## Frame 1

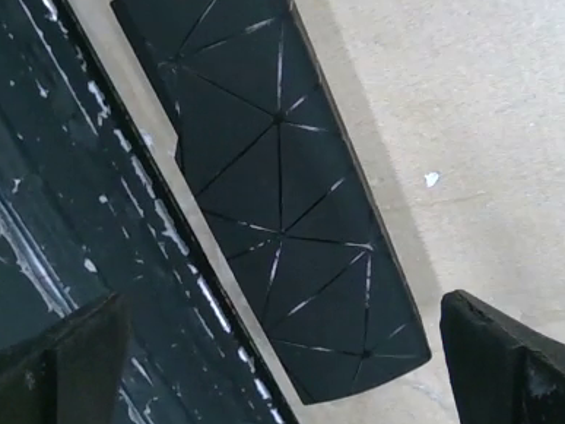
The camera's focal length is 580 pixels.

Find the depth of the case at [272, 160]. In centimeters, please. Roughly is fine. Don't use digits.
nineteen centimetres
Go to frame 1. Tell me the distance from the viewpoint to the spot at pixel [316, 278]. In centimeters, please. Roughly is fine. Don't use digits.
twenty centimetres
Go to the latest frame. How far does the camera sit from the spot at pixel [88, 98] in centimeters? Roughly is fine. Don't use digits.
twenty-two centimetres
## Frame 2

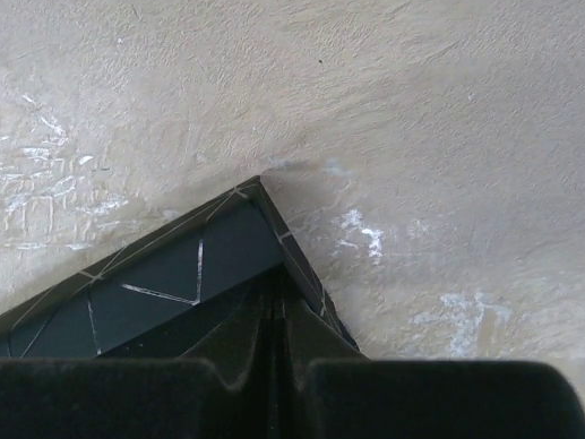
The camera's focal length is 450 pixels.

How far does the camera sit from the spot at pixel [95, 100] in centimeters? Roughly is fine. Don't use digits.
thirteen centimetres
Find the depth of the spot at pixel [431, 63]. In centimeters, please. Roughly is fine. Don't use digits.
thirteen centimetres
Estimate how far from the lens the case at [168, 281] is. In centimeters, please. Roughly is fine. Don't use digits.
thirteen centimetres
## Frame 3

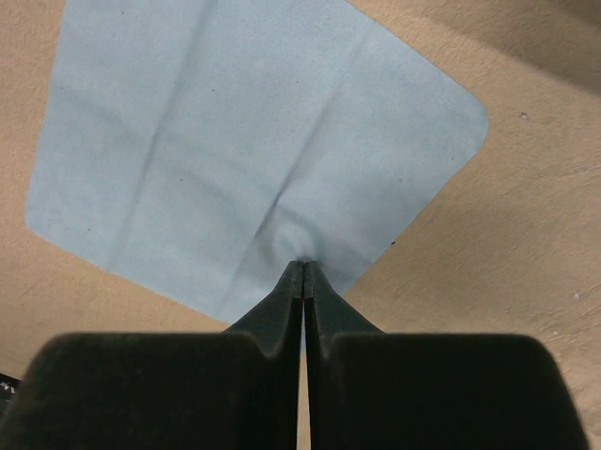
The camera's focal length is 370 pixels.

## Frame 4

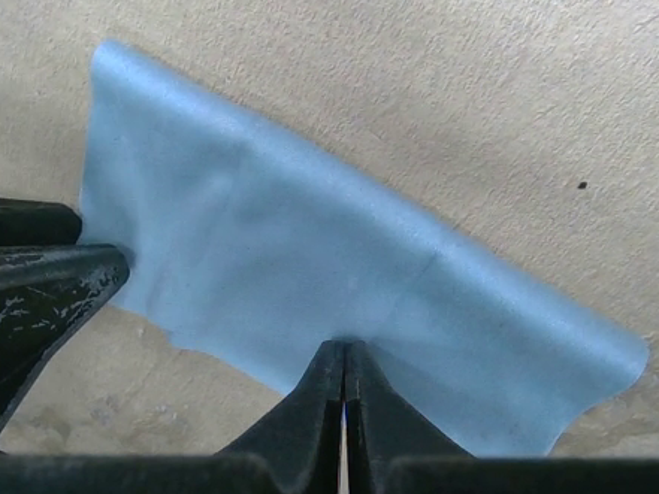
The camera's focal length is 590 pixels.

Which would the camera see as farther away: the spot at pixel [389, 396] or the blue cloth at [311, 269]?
the blue cloth at [311, 269]
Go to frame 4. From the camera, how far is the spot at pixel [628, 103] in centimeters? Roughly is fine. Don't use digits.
twelve centimetres
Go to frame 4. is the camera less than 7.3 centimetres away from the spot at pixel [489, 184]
no
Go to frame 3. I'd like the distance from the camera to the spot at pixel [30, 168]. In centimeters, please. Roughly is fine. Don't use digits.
fourteen centimetres
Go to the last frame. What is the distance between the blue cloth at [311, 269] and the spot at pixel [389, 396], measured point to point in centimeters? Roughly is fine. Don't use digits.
five centimetres
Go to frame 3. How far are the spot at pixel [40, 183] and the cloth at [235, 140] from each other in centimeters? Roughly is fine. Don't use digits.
eight centimetres
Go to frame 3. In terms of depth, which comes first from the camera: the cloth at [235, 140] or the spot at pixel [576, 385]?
the cloth at [235, 140]
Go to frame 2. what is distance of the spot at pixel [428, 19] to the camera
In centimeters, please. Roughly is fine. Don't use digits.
twelve centimetres
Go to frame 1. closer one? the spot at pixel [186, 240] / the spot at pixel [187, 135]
the spot at pixel [187, 135]
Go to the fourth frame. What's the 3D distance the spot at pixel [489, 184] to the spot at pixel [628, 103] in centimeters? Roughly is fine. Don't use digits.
three centimetres
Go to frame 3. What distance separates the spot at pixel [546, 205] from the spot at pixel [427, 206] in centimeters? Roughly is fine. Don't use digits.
four centimetres
